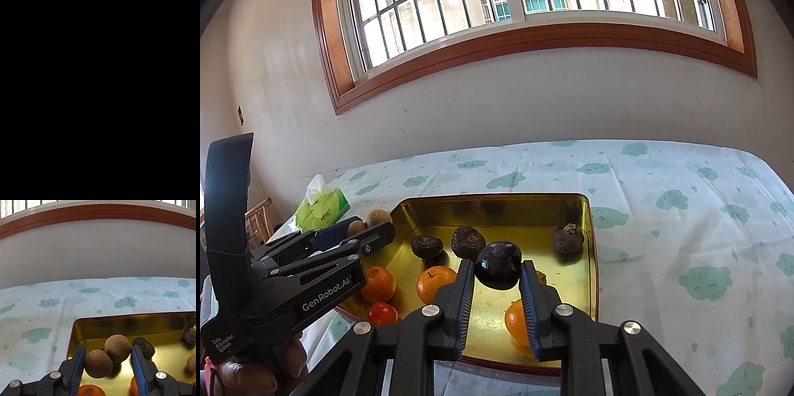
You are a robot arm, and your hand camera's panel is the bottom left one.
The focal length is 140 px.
Q: How far does the camera sit from the gold metal tray at 152,320?
A: ~22.9 cm.
Q: Is the small brown longan at 193,362 at a shallower depth than the surface at 89,297?
A: Yes.
Q: Estimate how far the small brown longan at 193,362 lies from the surface at 148,263 in the physical scene.
A: ~51.1 cm.
Q: Quick one: how much further out is the surface at 134,296 than the surface at 67,361?
A: ~29.0 cm.
Q: In this picture, how far from the camera is the surface at 139,391?
A: ~7.6 cm.
Q: Depth reading at the surface at 41,374?
A: ~18.2 cm.
